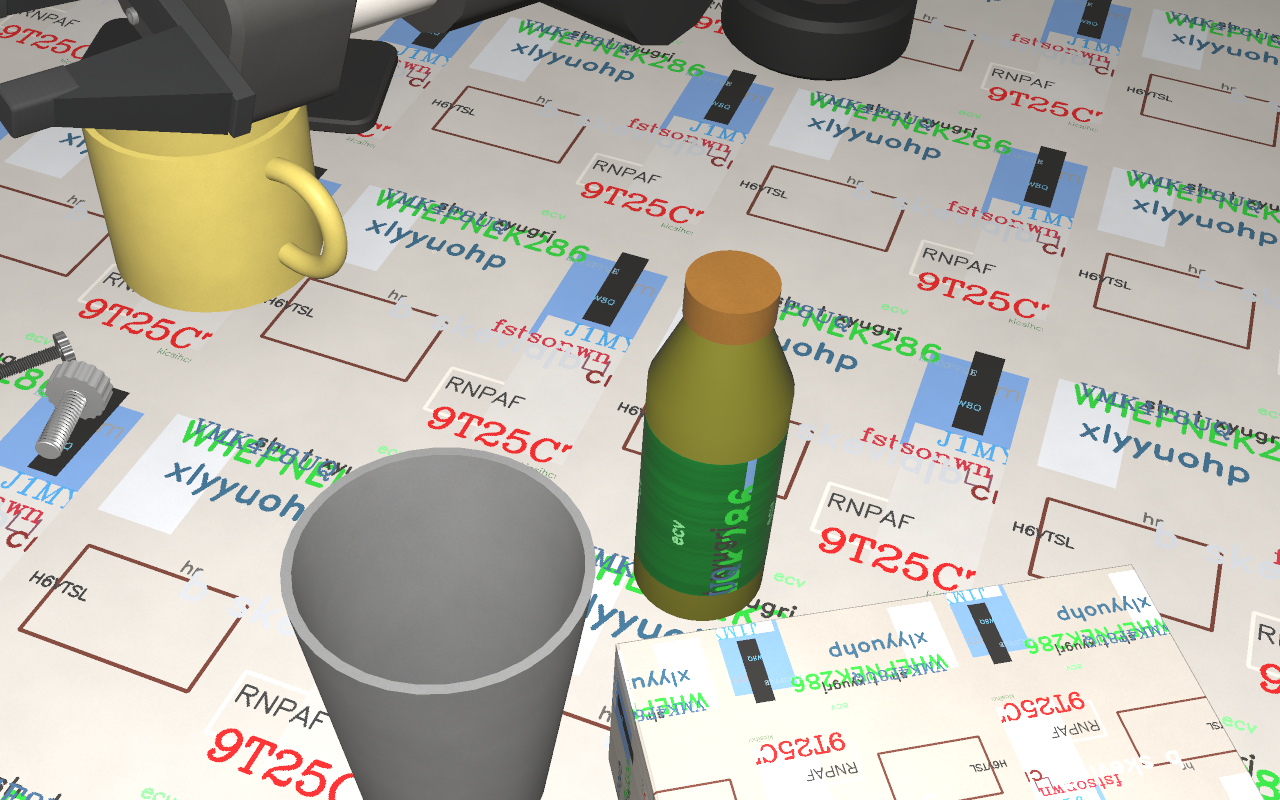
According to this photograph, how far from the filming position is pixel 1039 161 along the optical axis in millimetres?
764

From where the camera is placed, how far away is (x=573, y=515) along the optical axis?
44.0 centimetres

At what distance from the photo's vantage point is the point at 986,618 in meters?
0.477

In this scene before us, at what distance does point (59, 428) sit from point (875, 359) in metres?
0.334

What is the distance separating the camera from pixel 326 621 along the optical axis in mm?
454

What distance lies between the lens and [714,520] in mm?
513

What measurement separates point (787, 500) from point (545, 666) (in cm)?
20.7

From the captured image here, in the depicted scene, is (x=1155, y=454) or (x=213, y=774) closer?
(x=213, y=774)

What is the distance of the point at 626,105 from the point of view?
78.0 cm

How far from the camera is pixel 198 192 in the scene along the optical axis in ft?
2.003

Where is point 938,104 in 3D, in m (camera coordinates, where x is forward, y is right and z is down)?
(0.795, 0.156, -0.155)

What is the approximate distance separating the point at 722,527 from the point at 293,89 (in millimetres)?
201

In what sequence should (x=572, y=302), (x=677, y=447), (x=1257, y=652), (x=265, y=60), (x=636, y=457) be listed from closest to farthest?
(x=265, y=60) → (x=677, y=447) → (x=1257, y=652) → (x=636, y=457) → (x=572, y=302)

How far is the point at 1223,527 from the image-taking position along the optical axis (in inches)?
23.53

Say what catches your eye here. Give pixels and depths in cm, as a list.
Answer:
- cup (442,612): 49.6 cm
- bottle (713,442): 48.6 cm

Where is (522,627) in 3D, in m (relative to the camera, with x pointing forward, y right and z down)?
(0.489, -0.038, 0.073)

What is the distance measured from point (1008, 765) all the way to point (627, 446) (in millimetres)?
223

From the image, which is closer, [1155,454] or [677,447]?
[677,447]
